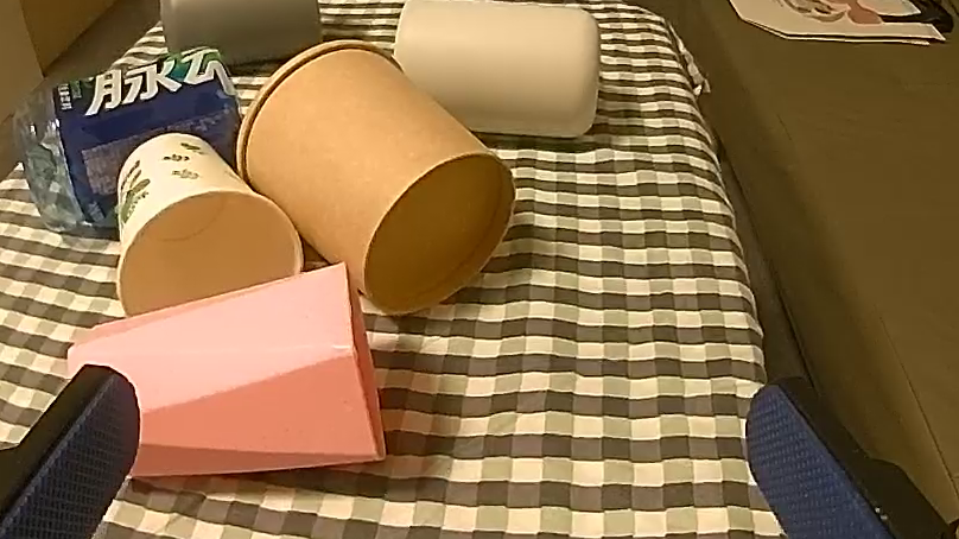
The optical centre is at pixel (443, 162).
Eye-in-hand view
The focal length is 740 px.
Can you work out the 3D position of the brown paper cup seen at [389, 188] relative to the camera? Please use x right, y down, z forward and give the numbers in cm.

[-1.9, 0.8, 25.1]

